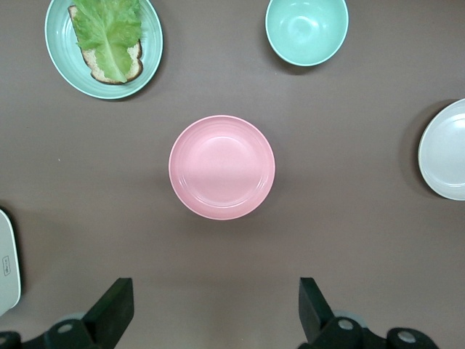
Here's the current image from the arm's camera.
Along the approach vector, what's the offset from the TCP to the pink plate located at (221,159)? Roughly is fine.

15 in

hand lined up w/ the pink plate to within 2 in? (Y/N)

N

